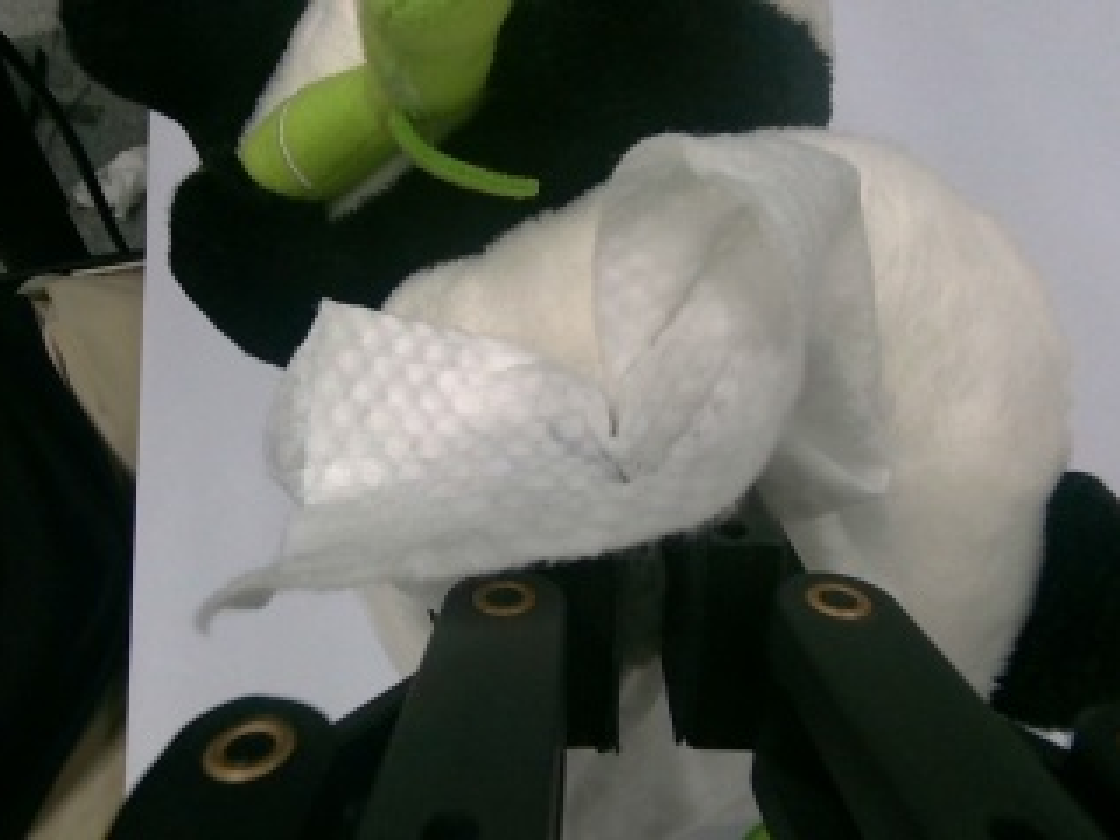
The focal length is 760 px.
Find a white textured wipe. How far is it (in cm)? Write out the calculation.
Position in the image: (481, 456)
Opposite edges: (279, 400), (871, 309)
Apparent span = √((871 − 279)² + (400 − 309)²) = 599 px
Real span ≈ 7.0 cm
Depth = focal length × real span ÷ apparent span = 760 × 7.0 ÷ 599 = 8.9 cm
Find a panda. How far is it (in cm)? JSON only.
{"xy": [988, 533], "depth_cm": 9.3}
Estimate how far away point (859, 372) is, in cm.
8.6
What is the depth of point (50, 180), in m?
0.493
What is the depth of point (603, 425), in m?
0.087
